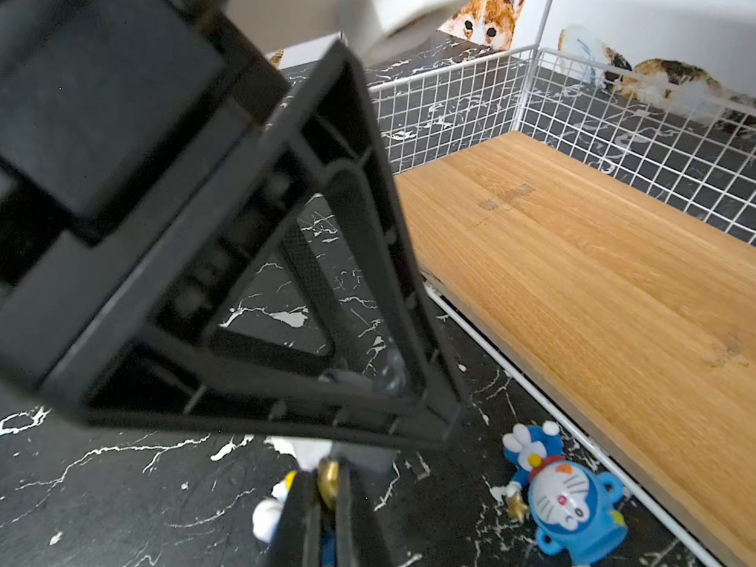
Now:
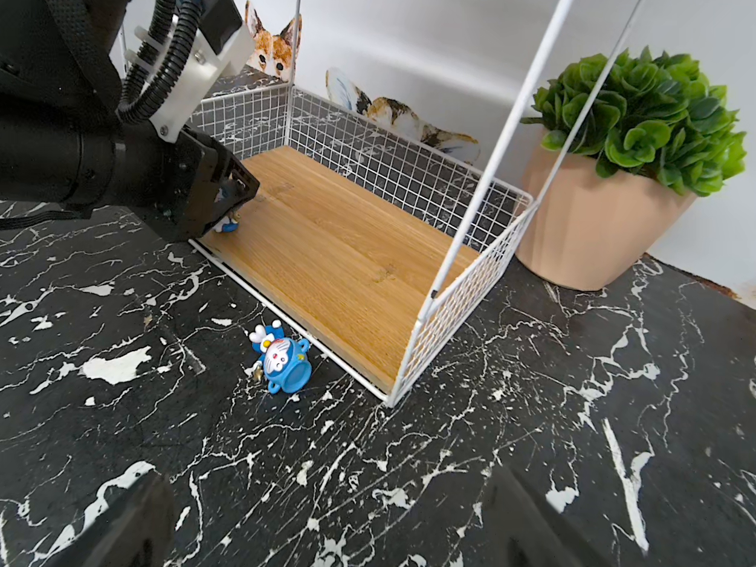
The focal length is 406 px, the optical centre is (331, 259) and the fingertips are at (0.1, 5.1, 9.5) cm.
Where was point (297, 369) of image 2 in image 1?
[609, 538]
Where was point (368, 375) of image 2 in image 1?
out of view
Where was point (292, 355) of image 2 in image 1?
[597, 509]
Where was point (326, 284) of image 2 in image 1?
[617, 358]
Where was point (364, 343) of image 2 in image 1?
[717, 495]
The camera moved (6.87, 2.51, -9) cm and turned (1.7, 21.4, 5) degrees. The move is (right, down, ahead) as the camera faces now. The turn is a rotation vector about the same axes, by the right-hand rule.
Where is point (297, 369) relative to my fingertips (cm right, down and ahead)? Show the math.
In image 1: (609, 538)
Lens distortion: small
Corrected for the turn = (609, 538) rotated by (-1.7, -21.4, -5) degrees = (447, 493)
Disparity in x = 447 − 297 = 150 px
Pixels from centre = 447 − 331 = 116 px
Depth = (focal length × move right − pixels from centre × move ahead) / disparity = (406 × 6.87 − 116 × (-9)) / 150 = (2789.22 − (-1044)) / 150 = 3833.22 / 150 = 25.6 cm
Right of the camera ≈ -2.1 cm
Down from the camera ≈ 6.4 cm
From the fingertips = (right, down, depth) − fingertips = (-2.1, 6.4, 25.6) − (0.1, 5.1, 9.5) = (-2.2, 1.3, 16.1) cm
Would closing now pinch that exact spot? no
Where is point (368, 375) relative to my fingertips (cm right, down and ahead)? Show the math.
In image 1: out of view, so can't triangulate
Estimated depth ≈ 28.1 cm
Right of the camera ≈ 2.6 cm
Down from the camera ≈ 7.4 cm
From the fingertips = (right, down, depth) − fingertips = (2.6, 7.4, 28.1) − (0.1, 5.1, 9.5) = (2.5, 2.3, 18.6) cm
Would closing now pinch that exact spot? no
